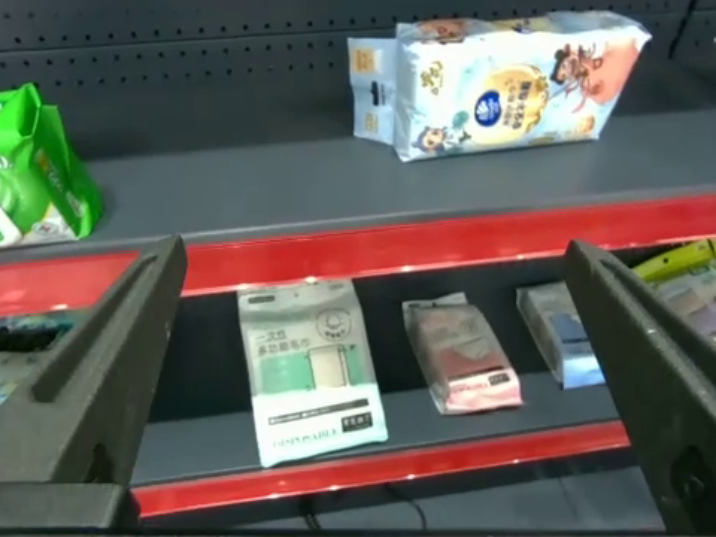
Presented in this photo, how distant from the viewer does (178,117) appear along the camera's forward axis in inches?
21.94

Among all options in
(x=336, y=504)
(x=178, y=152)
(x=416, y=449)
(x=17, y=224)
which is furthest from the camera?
(x=336, y=504)

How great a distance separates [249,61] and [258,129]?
13.2 cm

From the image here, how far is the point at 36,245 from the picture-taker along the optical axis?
15.25 inches

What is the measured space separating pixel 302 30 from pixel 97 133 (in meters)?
0.267

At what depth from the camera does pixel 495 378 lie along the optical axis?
73.2 cm

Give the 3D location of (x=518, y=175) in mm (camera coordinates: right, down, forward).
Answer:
(139, -81, 437)

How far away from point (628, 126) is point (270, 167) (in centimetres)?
36.1

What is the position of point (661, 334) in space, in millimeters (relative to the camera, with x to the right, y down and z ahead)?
(58, 13, 97)

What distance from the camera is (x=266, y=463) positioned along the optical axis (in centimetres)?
65.6

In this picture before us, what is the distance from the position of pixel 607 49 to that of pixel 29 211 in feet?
1.559

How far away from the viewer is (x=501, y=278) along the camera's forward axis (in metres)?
0.895

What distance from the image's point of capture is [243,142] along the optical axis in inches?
19.99

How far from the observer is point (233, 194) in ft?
1.420

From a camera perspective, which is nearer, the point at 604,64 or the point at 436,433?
the point at 604,64

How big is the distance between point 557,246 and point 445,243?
97 mm

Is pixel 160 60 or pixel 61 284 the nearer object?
pixel 61 284

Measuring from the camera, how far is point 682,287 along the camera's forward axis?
0.857 m

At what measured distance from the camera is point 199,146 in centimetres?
50.5

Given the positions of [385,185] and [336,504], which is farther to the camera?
[336,504]

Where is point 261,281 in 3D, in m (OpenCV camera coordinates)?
(-0.080, 0.011, 0.401)

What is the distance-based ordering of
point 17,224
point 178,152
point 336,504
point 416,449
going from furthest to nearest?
point 336,504 > point 416,449 > point 178,152 > point 17,224

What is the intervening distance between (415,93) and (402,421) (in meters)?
0.479
